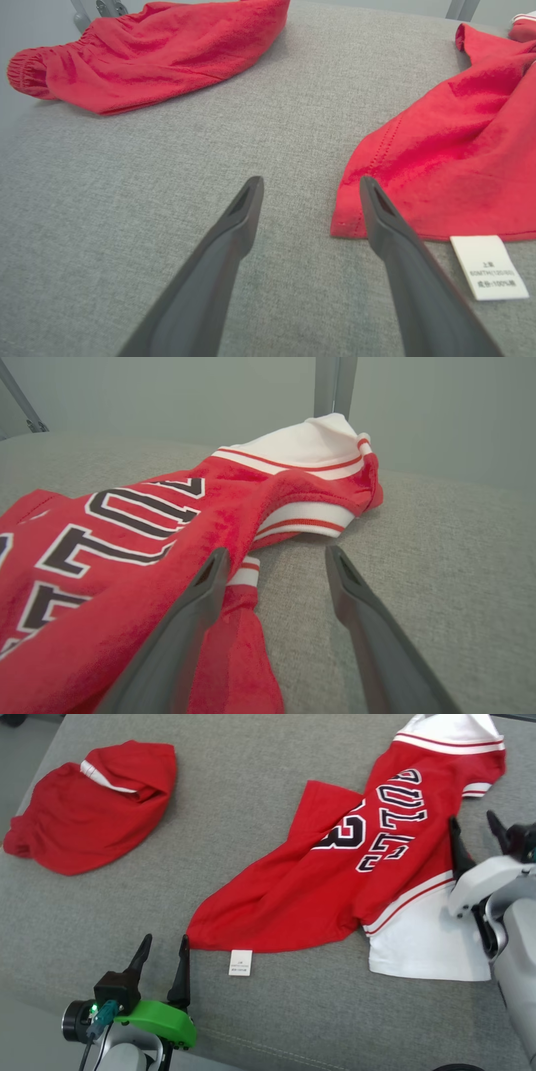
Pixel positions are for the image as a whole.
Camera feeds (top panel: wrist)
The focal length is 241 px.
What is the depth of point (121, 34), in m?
0.213
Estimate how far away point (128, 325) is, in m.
0.113
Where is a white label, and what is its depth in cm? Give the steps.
Location: (488, 268)
Edges: (475, 236), (503, 300)
Apparent size = √((503 - 475)² + (300 - 236)²) = 70 px
Physical size ≈ 3.2 cm
Depth = focal length · physical size / apparent size = 241 · 3.2 / 70 = 11.0 cm
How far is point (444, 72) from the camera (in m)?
0.218
